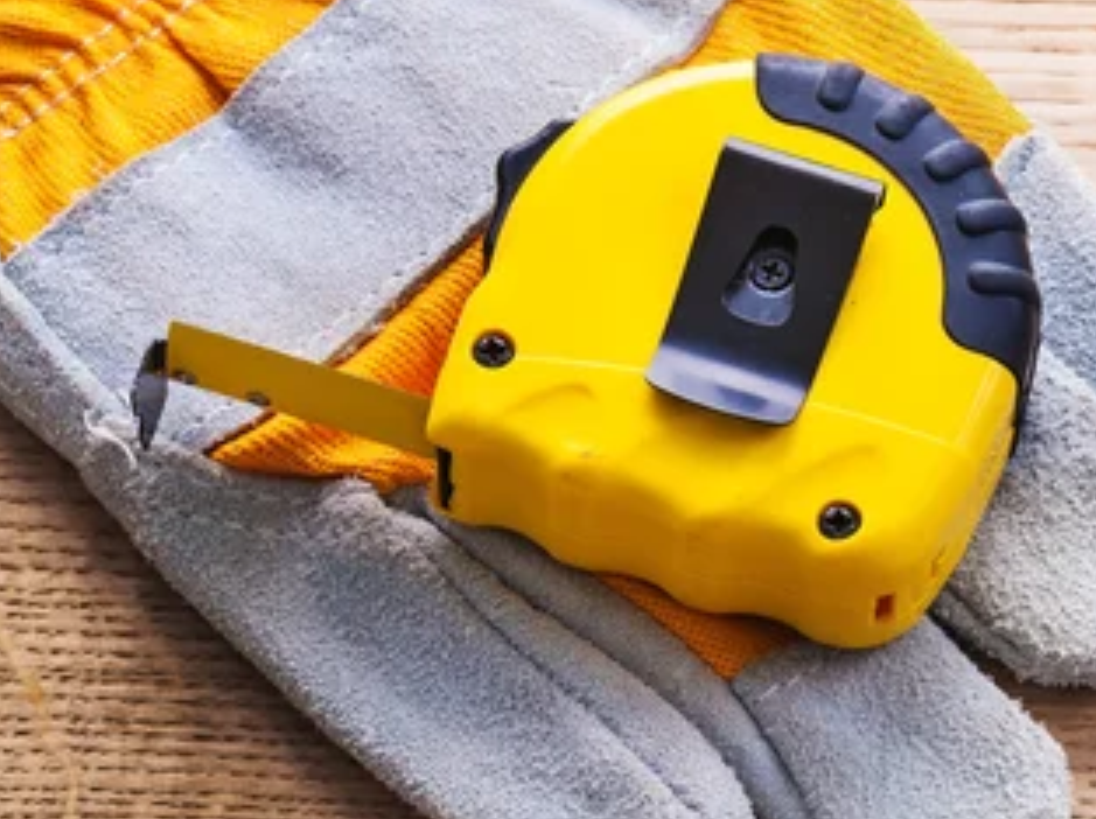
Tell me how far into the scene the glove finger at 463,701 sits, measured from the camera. 0.432m
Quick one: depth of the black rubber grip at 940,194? 0.434m
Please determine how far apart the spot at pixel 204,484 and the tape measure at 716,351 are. 0.070m
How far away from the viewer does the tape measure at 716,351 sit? 0.423m
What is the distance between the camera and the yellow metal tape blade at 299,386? 0.426m
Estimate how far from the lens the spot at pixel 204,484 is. 0.438m
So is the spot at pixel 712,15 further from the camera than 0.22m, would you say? Yes
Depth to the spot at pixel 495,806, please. 0.428m
